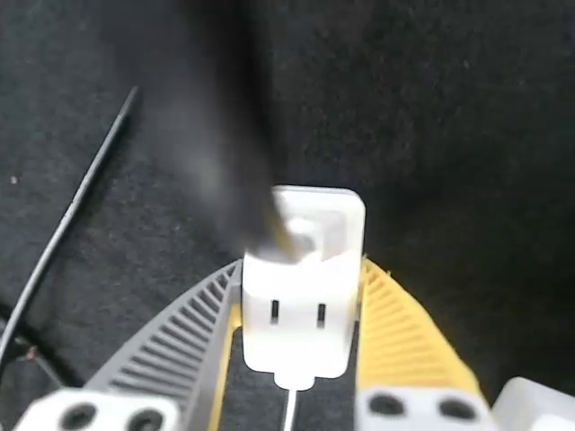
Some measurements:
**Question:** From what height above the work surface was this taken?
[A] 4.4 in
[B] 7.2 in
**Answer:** A

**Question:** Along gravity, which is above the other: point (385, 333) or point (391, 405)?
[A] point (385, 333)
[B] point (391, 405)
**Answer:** B

